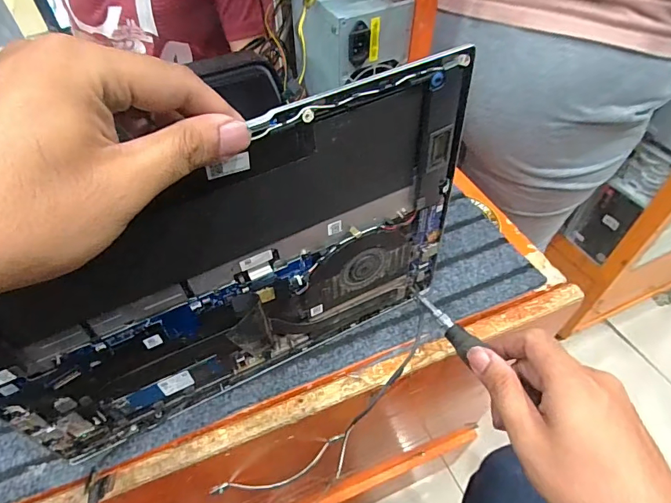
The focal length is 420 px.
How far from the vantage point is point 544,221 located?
0.712 meters

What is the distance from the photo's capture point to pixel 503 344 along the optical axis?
0.322 meters

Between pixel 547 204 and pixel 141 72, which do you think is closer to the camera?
pixel 141 72

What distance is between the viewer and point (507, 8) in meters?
0.473

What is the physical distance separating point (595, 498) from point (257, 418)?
21.7 centimetres

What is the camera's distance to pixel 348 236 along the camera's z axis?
0.936 ft

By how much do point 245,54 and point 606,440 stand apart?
51.6 cm

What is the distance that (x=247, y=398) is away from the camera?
335 millimetres

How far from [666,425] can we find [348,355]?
117.0cm

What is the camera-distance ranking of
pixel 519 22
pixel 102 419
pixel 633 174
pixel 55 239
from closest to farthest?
1. pixel 55 239
2. pixel 102 419
3. pixel 519 22
4. pixel 633 174

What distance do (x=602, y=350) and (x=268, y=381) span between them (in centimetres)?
115.9

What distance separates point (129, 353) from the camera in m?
0.252

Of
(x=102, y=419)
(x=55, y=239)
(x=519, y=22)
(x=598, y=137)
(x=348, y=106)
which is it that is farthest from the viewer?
(x=598, y=137)

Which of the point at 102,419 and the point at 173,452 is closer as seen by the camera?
the point at 102,419

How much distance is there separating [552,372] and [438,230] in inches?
4.80

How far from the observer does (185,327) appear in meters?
0.265

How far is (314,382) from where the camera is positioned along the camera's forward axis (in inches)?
13.72

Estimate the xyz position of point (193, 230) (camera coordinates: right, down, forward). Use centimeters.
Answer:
(-7.7, -1.1, 22.2)

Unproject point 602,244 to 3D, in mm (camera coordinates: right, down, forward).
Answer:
(555, -14, 947)

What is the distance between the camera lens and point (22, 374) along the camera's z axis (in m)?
0.222

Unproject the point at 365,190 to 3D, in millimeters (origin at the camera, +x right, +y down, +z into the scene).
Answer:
(18, -39, 275)

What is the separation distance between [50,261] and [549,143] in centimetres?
54.7

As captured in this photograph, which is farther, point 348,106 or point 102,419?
point 102,419
